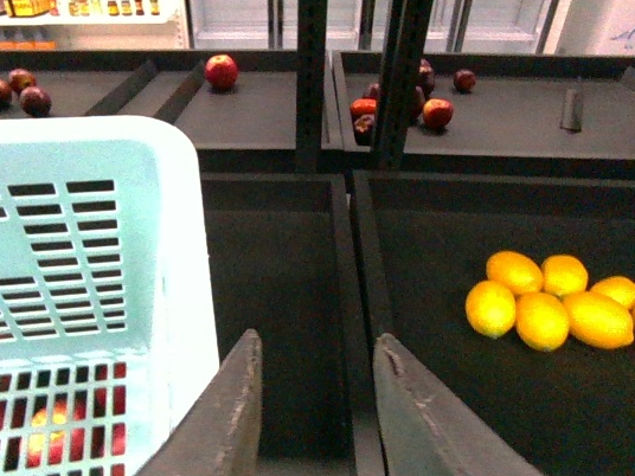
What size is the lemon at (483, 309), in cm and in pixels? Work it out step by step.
Physical size ≈ 6.2 cm
Edge pixels: (466, 309), (514, 309)
Size in pixels = 514 − 466 = 48 px
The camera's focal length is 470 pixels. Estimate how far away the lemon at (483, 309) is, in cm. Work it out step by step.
Depth = focal length × physical size ÷ size in pixels = 470 × 6.2 ÷ 48 = 60.7 cm
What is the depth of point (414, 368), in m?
0.08
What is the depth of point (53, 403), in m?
0.35
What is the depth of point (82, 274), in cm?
31.6
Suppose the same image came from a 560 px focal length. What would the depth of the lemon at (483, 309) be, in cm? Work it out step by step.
Depth = focal length × physical size ÷ size in pixels = 560 × 6.2 ÷ 48 = 72.3 cm
